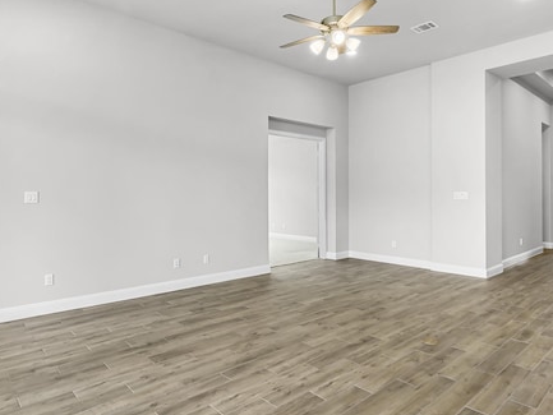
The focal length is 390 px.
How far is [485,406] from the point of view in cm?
235

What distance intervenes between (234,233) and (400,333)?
2959 mm

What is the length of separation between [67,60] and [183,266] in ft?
9.31

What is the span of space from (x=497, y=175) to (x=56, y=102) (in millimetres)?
6320

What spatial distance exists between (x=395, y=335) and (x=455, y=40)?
429 cm

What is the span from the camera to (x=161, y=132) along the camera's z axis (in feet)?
16.2

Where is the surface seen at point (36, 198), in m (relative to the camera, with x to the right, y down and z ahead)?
(-2.52, -0.09, 3.93)

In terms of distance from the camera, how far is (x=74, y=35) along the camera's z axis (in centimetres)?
419

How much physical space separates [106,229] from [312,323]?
2575 millimetres

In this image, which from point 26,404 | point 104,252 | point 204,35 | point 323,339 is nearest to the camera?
point 26,404

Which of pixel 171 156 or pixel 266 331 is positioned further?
pixel 171 156

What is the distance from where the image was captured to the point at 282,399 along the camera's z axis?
239cm

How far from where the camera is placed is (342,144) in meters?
7.74

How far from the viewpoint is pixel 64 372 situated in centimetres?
271

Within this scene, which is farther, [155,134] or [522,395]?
[155,134]

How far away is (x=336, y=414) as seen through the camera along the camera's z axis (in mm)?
2240

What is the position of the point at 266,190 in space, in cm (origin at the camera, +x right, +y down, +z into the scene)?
(-18, -27, 625)

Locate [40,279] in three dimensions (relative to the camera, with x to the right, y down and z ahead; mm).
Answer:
(-2499, 754, 3957)

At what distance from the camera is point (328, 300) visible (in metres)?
4.68

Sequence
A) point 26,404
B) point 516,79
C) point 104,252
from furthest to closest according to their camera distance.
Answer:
point 516,79 → point 104,252 → point 26,404

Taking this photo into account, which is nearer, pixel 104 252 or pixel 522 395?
pixel 522 395

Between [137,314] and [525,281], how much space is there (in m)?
5.36

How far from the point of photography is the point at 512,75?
630cm
